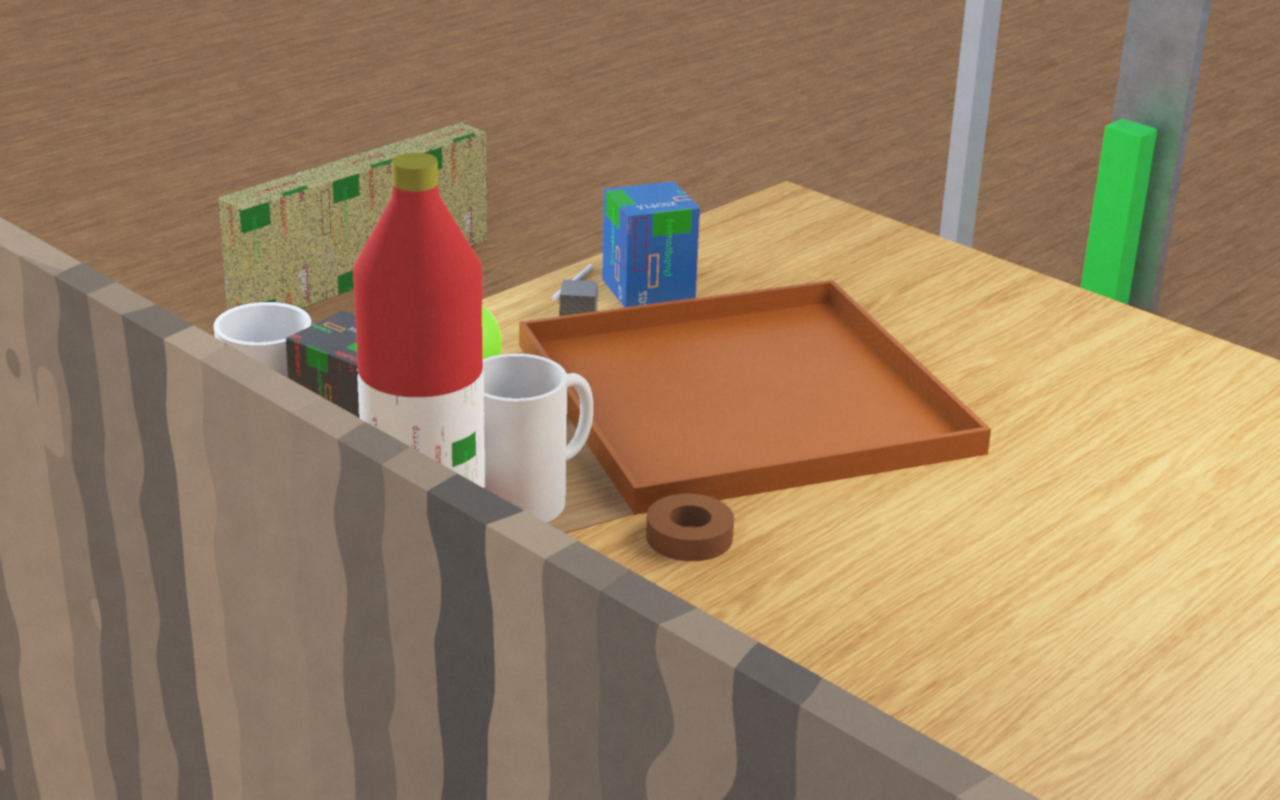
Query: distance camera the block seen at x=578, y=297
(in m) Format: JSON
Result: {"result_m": 1.75}
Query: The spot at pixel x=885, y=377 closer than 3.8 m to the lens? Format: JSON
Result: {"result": true}
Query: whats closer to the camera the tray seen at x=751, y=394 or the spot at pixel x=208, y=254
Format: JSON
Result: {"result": "tray seen at x=751, y=394"}
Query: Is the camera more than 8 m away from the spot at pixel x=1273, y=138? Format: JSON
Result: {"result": false}
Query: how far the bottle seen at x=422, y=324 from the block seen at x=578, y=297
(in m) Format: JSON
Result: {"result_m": 0.48}
